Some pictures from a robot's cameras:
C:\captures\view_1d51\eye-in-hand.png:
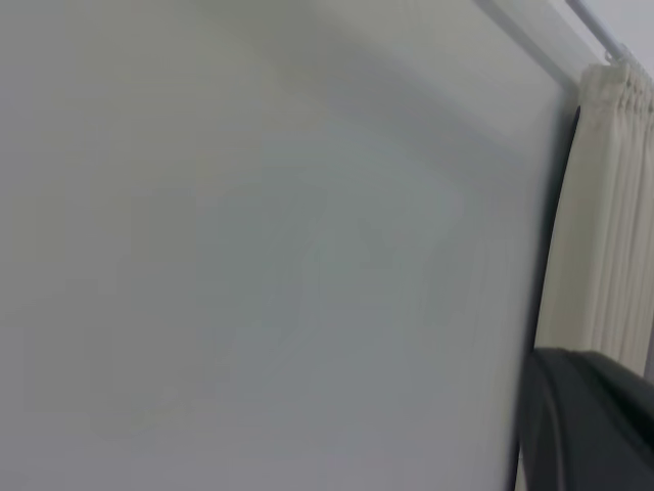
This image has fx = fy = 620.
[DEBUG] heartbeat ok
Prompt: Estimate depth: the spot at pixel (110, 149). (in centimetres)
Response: Estimated at 58.5 cm.

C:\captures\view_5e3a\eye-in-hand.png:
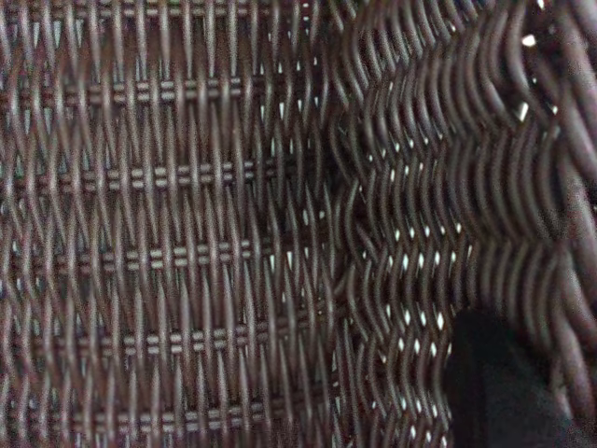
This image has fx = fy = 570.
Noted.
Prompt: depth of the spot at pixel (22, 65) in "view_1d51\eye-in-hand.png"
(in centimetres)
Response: About 52.8 cm from the camera.

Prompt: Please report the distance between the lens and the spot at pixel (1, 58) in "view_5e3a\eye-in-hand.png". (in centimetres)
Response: I'd say 19.5 cm.

